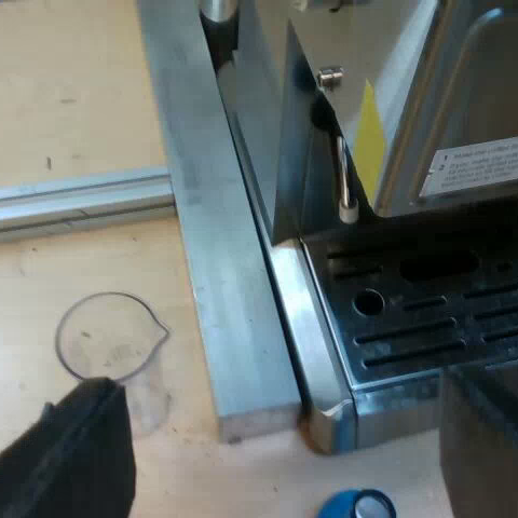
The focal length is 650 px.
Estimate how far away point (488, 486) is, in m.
0.100
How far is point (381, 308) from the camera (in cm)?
42.2
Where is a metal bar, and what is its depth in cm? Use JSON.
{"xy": [248, 362], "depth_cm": 40.3}
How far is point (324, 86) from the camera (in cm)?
26.4
